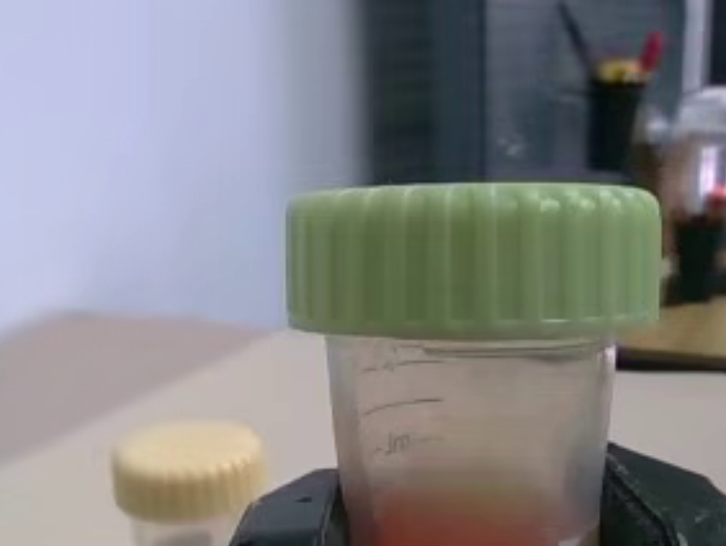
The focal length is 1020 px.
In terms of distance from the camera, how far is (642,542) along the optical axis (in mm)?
79

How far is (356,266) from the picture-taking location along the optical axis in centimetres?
7.8

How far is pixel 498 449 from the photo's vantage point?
0.08 metres

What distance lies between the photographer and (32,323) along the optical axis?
31.63 inches

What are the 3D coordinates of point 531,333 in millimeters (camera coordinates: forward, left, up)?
(75, -12, -5)

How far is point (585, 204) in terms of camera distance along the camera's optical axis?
7.5 cm

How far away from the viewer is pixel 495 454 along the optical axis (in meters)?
0.08

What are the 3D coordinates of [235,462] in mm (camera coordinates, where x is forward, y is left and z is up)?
(225, 28, -43)

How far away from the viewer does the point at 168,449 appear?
8.89 inches

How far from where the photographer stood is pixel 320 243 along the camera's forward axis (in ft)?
0.27

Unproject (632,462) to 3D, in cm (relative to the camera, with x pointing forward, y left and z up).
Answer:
(8.9, -2.4, -1.7)

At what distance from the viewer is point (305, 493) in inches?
3.68
